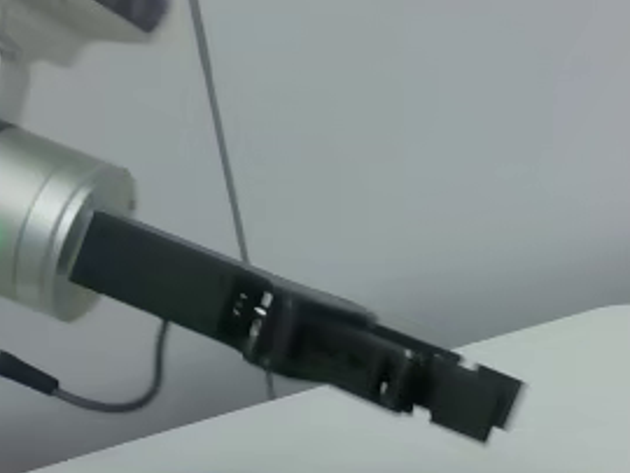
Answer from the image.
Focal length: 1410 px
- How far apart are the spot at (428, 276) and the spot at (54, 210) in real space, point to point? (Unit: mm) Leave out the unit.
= 421
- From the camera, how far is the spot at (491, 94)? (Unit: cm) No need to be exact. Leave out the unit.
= 84
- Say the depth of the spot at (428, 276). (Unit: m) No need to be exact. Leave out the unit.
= 0.86
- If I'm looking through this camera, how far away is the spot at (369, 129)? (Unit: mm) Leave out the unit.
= 825
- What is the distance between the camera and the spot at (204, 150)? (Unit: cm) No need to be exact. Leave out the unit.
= 81
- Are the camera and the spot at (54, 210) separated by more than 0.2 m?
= Yes
